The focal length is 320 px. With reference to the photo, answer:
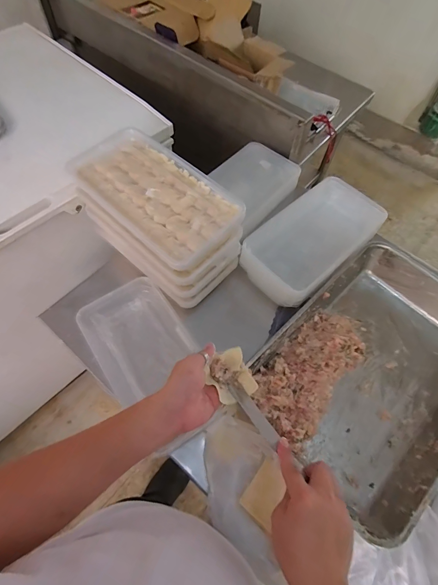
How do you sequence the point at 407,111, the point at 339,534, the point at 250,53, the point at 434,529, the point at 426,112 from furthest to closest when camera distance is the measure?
the point at 407,111 > the point at 426,112 > the point at 250,53 > the point at 434,529 > the point at 339,534

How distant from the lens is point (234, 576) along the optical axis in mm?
352

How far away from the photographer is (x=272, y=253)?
69.9 centimetres

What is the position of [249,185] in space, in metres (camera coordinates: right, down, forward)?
(0.079, -0.276, 0.816)

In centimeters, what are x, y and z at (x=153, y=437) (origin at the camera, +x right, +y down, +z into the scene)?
(-8.5, 18.9, 41.2)

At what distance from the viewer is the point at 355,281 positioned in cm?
75.6

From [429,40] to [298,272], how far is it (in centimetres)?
240.4

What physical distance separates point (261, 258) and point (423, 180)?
7.794ft

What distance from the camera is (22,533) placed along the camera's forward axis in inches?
12.80

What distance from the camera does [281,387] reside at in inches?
22.70

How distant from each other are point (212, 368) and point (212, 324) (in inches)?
12.17

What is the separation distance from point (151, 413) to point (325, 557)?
0.25m

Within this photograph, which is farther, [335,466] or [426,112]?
[426,112]

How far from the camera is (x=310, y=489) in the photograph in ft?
1.24

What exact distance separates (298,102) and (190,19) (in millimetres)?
520

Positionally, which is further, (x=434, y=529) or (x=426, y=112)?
(x=426, y=112)

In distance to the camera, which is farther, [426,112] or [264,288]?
[426,112]

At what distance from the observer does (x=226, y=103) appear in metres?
0.95

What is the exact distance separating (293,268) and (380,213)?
0.24 meters

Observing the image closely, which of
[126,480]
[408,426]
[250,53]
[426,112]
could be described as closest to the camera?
[408,426]

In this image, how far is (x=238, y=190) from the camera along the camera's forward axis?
0.79 metres

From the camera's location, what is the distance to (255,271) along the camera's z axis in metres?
0.68

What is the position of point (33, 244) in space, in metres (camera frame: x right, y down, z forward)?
(-0.432, -0.112, 0.739)
